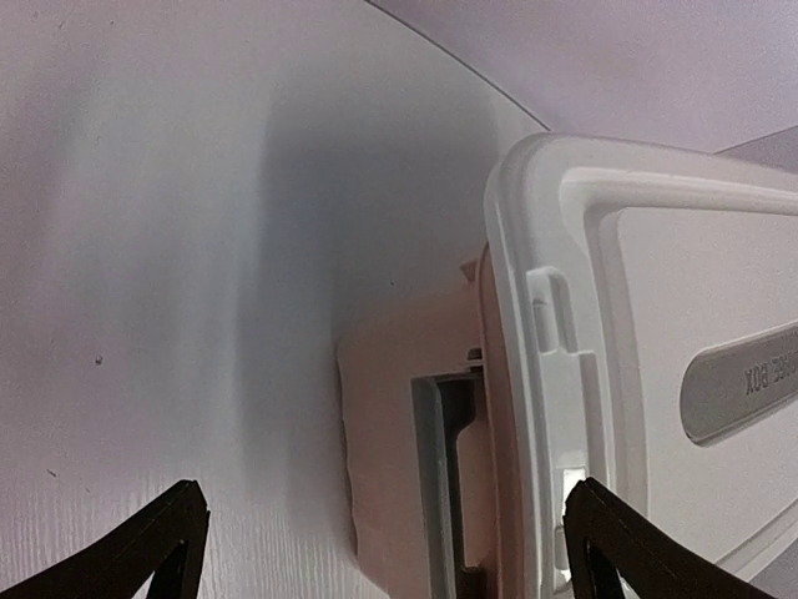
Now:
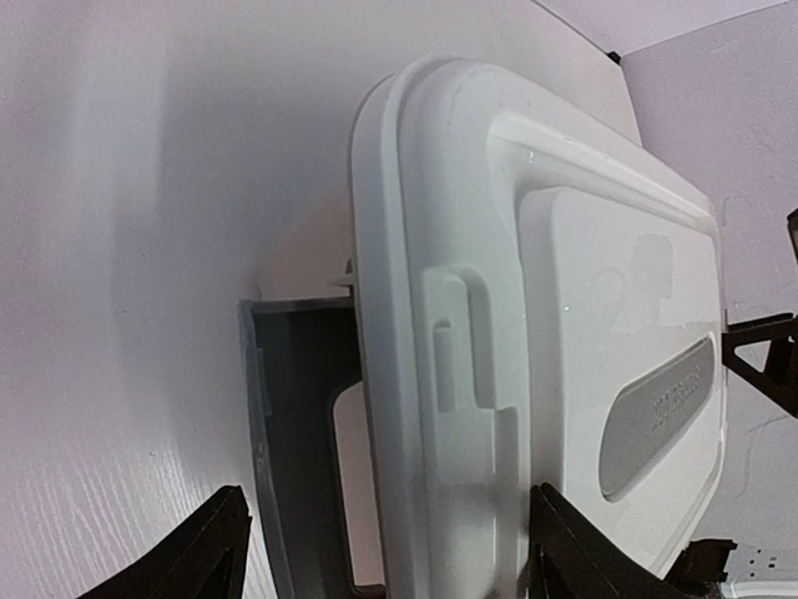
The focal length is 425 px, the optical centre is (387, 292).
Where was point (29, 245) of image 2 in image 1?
[189, 247]
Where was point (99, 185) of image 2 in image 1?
[250, 219]
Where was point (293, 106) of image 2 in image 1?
[388, 196]
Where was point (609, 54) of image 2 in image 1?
hidden
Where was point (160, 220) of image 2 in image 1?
[292, 258]
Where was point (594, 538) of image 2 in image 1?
on the gripper
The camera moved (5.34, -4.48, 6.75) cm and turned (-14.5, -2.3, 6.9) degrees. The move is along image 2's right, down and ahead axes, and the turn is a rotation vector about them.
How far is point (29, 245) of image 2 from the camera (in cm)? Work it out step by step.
Match in image 1: (189, 247)
Lens distortion: too large to triangulate
Depth by eye ~ 14.2 cm
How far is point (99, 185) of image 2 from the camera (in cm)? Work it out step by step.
Match in image 1: (250, 219)
Lens distortion: too large to triangulate
Depth by eye ~ 16.3 cm
